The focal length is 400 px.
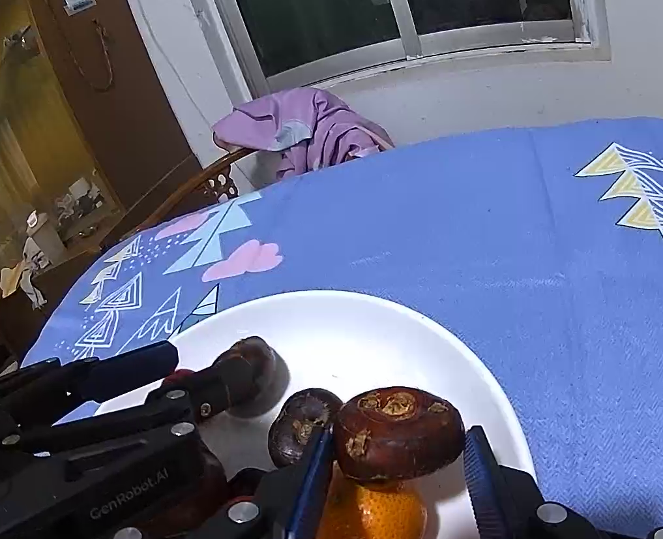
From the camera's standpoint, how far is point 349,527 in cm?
10.5

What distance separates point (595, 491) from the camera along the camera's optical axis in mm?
115

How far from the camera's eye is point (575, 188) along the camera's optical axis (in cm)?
27.4

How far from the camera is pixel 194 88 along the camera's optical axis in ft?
4.04

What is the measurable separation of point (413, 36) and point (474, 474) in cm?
128.7

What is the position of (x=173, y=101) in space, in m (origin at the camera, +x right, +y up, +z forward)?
(-0.574, 0.606, 1.265)

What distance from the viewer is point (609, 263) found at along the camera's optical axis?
205mm

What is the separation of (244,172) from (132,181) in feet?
1.28

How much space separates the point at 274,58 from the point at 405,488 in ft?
4.73

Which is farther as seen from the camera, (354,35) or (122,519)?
(354,35)

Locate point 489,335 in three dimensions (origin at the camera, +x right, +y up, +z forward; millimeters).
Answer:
(85, -34, 202)

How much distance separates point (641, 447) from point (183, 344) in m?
0.26

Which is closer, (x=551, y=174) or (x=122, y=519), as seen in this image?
(x=122, y=519)

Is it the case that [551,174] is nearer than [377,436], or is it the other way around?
[377,436]

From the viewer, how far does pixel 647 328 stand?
16.1 centimetres

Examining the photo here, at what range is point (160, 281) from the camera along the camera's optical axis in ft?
1.35

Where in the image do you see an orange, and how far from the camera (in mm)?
[368, 527], 104 mm

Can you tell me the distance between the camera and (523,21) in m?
0.97
